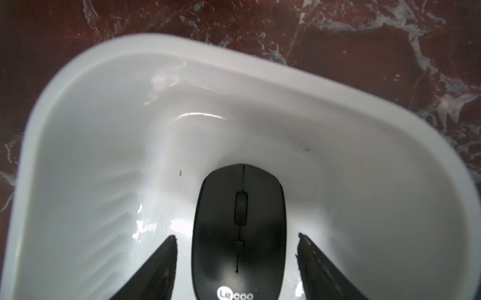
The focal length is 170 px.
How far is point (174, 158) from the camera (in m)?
0.123
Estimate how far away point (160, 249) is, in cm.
8.0
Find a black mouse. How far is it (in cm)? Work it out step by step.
Location: (239, 222)
Edges: (193, 232), (286, 232)
Size in pixels = 286 - 193 = 93 px
Real size: about 5.6 cm
Distance = focal length * real size / size in pixels = 170 * 5.6 / 93 = 10.2 cm
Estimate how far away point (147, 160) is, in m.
0.119
